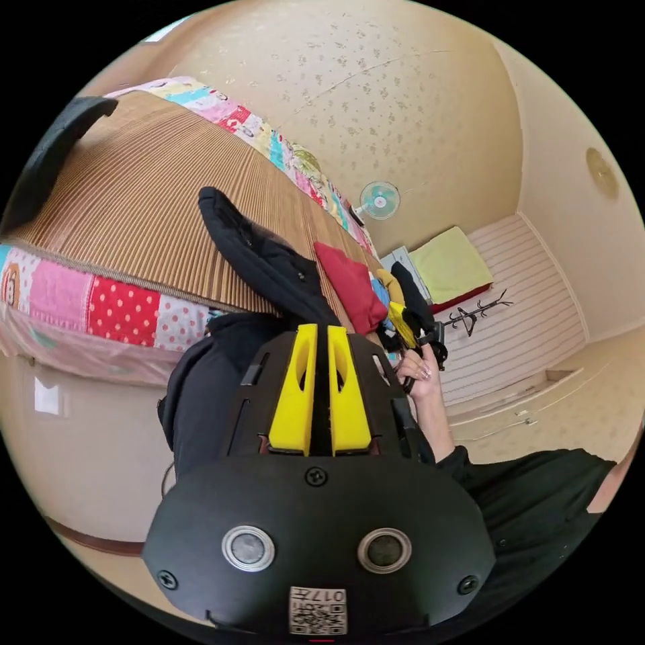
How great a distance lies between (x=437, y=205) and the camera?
1812 mm

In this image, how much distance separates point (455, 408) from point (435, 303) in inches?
55.13

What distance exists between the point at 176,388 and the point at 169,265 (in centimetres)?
18.9

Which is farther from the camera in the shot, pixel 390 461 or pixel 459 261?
pixel 459 261

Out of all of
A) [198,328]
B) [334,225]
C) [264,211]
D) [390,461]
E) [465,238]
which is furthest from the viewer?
[465,238]

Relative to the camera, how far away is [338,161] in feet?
4.20

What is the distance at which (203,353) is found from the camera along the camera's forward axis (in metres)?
0.24

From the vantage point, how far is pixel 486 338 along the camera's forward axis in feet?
6.38

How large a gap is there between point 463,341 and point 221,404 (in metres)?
2.73

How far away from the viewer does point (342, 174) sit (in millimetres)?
1404

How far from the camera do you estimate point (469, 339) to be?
6.837ft

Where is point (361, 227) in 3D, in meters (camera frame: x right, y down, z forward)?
(0.336, -0.972, 1.640)

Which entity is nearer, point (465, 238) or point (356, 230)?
point (356, 230)

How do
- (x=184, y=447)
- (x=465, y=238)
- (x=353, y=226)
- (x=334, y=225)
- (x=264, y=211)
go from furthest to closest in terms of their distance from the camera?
(x=465, y=238), (x=353, y=226), (x=334, y=225), (x=264, y=211), (x=184, y=447)

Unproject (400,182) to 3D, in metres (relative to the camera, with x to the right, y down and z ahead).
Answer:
(0.759, -1.517, 1.524)

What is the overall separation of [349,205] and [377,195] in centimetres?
32.7

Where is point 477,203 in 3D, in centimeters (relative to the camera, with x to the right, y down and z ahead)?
(202.9, -169.9, 171.4)

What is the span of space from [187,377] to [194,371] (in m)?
0.02

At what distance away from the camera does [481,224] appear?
2047mm

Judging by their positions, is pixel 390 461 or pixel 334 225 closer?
pixel 390 461

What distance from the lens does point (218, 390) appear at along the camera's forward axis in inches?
8.42

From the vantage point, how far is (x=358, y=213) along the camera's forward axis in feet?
5.33

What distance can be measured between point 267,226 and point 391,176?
69.29 inches
